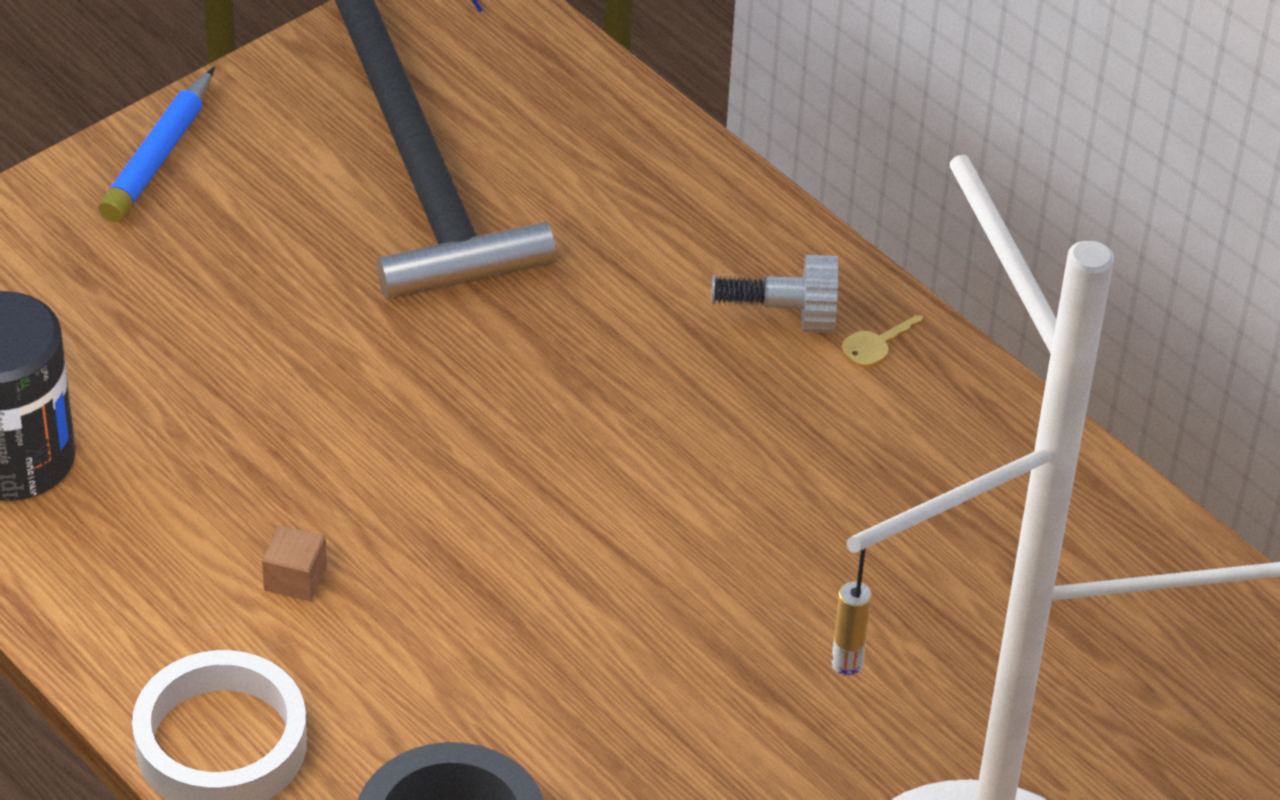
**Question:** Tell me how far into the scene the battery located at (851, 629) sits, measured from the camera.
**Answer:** 1.61m.

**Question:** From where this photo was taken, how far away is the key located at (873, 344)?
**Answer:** 2.26m.

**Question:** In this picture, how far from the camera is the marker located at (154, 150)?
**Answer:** 2.34m.

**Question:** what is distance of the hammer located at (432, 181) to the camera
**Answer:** 2.31m.

